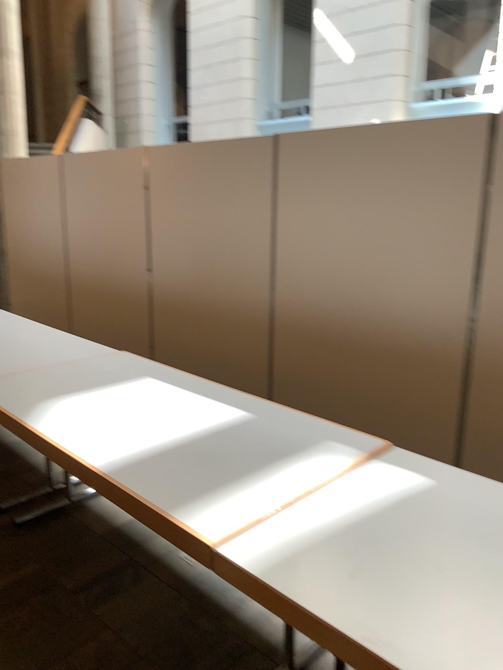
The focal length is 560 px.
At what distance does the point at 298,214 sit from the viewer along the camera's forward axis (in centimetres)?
320

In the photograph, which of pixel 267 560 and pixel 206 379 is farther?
pixel 206 379

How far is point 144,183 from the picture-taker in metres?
4.13

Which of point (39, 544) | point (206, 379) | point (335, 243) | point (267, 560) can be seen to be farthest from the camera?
point (206, 379)

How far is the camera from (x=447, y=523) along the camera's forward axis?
147cm

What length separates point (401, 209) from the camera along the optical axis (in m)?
2.75

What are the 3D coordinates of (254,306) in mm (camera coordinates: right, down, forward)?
(23, -136, 3545)

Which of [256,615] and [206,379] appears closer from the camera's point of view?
[256,615]

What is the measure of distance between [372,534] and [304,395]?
1945 millimetres

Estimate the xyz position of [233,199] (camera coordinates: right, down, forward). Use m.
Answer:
(-0.11, -0.82, 3.53)

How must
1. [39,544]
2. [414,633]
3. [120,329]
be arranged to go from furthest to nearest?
1. [120,329]
2. [39,544]
3. [414,633]

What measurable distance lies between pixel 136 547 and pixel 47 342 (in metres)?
1.32

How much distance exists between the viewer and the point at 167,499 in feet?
5.12

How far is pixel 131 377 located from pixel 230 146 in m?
1.68

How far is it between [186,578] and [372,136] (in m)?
2.24

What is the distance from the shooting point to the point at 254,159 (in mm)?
3373

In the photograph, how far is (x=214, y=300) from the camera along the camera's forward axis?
3.79 meters

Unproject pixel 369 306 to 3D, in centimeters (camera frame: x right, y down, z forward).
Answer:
(63, -11, 296)

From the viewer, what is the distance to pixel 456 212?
8.40 ft

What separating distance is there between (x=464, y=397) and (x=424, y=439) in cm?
32

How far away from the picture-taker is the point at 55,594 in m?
2.24

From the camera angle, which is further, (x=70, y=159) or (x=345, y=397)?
(x=70, y=159)

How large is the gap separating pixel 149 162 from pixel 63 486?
2316 millimetres
